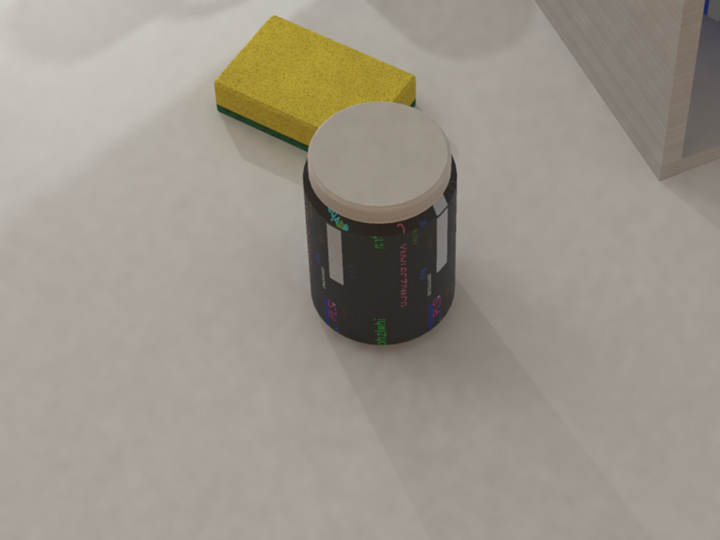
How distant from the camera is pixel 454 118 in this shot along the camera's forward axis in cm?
139.4

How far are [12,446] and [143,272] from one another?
0.145 m

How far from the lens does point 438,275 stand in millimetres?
1247

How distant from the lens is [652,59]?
130.0 cm

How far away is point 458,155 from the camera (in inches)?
54.10

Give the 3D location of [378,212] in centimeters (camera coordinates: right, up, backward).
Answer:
(1.0, 3.2, -118.1)

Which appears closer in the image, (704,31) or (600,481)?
(600,481)

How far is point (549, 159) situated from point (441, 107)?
0.273ft

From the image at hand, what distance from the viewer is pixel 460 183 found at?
136.0 cm

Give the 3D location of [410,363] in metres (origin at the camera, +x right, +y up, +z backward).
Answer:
(0.031, -0.057, -1.276)

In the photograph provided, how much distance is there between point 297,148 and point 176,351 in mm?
175

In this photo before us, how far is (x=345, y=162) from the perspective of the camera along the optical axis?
1.200 metres

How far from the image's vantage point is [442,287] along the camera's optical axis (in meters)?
1.262

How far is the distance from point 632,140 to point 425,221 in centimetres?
23.4

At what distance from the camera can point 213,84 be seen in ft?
4.649

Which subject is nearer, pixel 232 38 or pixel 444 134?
pixel 444 134

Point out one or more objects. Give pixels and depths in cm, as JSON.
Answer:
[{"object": "jar", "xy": [381, 222], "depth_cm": 118.9}]

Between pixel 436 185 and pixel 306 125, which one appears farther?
pixel 306 125
